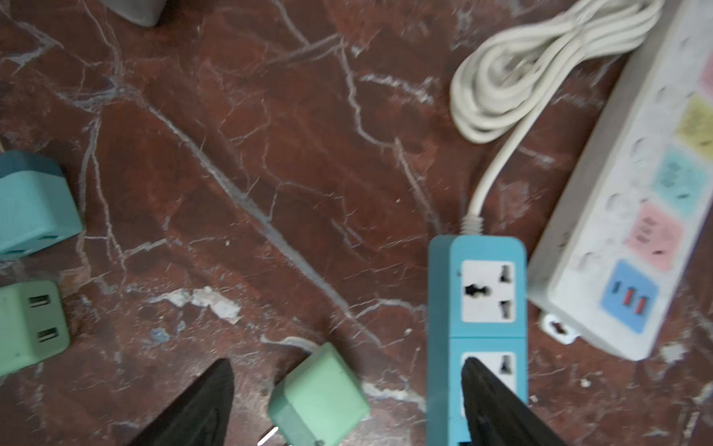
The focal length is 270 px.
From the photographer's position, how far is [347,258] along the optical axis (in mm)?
186

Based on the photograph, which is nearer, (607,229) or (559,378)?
(607,229)

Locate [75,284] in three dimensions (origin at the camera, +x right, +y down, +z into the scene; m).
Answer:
(-0.171, 0.035, 0.161)

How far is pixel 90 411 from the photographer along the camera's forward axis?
0.519 feet

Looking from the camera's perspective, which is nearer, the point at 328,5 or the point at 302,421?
the point at 302,421

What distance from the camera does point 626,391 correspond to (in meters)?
0.210

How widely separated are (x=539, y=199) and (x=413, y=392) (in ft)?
0.524

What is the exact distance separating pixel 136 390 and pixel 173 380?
0.070 feet

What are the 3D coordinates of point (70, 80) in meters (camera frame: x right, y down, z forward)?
(-0.183, -0.085, 0.167)

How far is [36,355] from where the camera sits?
137 mm

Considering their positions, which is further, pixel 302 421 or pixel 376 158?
pixel 376 158

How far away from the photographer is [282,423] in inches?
5.99

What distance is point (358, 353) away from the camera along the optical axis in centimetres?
18.4

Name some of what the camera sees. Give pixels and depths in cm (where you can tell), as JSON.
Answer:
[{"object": "pale green cube plug", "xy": [318, 402], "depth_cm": 15.6}, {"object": "teal plug", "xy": [15, 204]}, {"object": "green USB charger", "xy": [6, 333]}, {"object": "blue power strip", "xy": [478, 314], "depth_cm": 16.4}]

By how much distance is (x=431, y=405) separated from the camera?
18.1 centimetres

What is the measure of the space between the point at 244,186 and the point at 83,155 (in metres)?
0.101

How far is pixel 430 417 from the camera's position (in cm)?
18.1

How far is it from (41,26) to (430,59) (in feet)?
0.853
